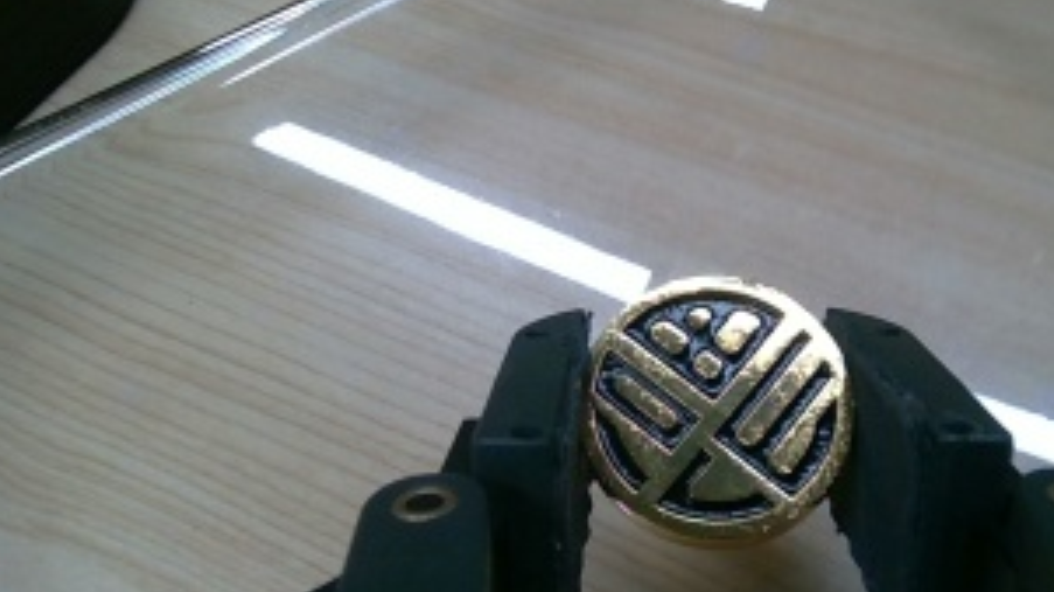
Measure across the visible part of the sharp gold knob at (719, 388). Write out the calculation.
True span ~ 3.0 cm
Edges: (719, 278), (719, 541)
Apparent span = 541 - 278 = 263 px
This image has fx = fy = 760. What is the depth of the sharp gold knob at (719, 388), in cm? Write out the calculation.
Depth = focal length * true span / apparent span = 760 * 3.0 / 263 = 8.7 cm
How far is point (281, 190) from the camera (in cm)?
16.9
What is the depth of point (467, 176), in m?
0.166
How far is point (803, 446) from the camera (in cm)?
8.4
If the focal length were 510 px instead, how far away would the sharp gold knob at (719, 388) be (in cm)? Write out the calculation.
Depth = focal length * true span / apparent span = 510 * 3.0 / 263 = 5.8 cm
